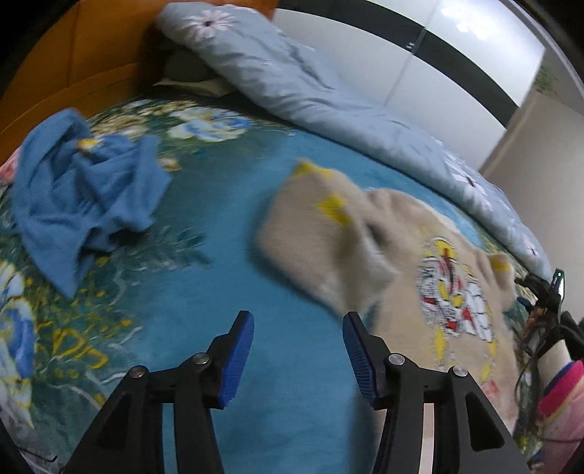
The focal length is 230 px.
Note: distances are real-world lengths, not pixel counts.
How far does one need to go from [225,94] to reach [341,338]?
2.208ft

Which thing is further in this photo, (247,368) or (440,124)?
(440,124)

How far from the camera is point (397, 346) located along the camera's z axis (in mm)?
200

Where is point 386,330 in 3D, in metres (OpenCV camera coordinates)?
(0.095, 0.078, 0.209)

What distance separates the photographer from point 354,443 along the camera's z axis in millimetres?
137

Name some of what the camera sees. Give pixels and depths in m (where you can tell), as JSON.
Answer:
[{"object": "crumpled blue garment", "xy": [80, 190]}, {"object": "wooden headboard", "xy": [73, 73]}, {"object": "beige sweater", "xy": [419, 255], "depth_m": 0.288}]

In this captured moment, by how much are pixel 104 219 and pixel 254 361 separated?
0.188m

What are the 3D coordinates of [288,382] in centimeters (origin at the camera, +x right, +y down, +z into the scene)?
(-0.5, 10.4, 16.2)

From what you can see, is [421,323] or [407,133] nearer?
[421,323]

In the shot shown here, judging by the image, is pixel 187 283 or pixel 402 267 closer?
pixel 187 283

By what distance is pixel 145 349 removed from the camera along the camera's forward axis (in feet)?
0.455

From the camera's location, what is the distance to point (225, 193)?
27.4 cm

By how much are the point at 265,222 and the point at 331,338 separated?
134 mm

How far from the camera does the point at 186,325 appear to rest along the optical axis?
6.48 inches

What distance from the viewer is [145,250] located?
0.190 metres

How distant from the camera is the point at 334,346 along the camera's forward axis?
19.2 centimetres

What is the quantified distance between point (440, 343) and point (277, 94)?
22.72 inches

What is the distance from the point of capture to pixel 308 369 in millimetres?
173
